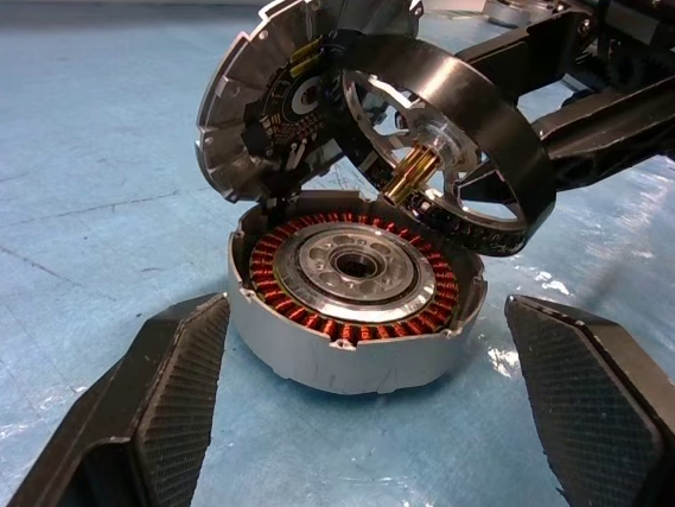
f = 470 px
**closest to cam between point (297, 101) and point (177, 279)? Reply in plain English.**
Looks like point (297, 101).

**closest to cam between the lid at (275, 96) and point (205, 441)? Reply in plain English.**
Looks like point (205, 441).

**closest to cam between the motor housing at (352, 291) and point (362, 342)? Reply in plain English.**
Looks like point (362, 342).

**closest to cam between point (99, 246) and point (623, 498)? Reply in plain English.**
Looks like point (623, 498).

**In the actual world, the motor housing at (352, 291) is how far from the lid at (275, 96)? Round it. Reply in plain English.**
About 7cm, straight-line.

